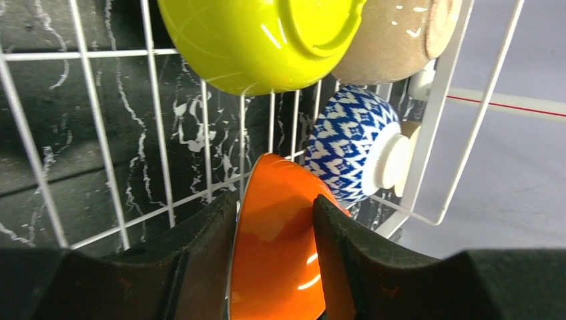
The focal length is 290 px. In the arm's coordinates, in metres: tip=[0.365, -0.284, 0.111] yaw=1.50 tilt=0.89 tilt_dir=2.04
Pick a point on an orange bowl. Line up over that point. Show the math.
Orange bowl: pixel (275, 286)
Where the gripper would land: (273, 197)
Error right in the picture ≈ -0.025 m
Error up in the picture ≈ -0.024 m
Picture right, in the arm's axes = (cos(yaw), sin(yaw)) = (cos(1.50), sin(1.50)) = (0.071, 0.997)
Picture up, in the arm's axes = (-sin(yaw), cos(yaw)) = (-0.997, 0.071)
Move = error right × picture right + error up × picture up = -0.025 × (0.071, 0.997) + (-0.024) × (-0.997, 0.071) = (0.022, -0.027) m
New position = tip + move = (0.365, -0.284) + (0.022, -0.027) = (0.387, -0.311) m
Distance to move = √(0.022² + (-0.027)²) = 0.035 m
Lined up before the move (within 0.02 m)? 0.035 ≥ 0.02, so no
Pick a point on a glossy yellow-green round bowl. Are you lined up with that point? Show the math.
Glossy yellow-green round bowl: pixel (260, 46)
Where the gripper would land: (273, 197)
Error right in the picture ≈ -0.001 m
Error up in the picture ≈ 0.072 m
Picture right, in the arm's axes = (cos(yaw), sin(yaw)) = (cos(1.50), sin(1.50)) = (0.071, 0.997)
Picture up, in the arm's axes = (-sin(yaw), cos(yaw)) = (-0.997, 0.071)
Move = error right × picture right + error up × picture up = -0.001 × (0.071, 0.997) + 0.072 × (-0.997, 0.071) = (-0.072, 0.004) m
New position = tip + move = (0.365, -0.284) + (-0.072, 0.004) = (0.293, -0.280) m
Distance to move = √((-0.072)² + 0.004²) = 0.072 m
Lined up (within 0.02 m)? 0.072 ≥ 0.02, so no
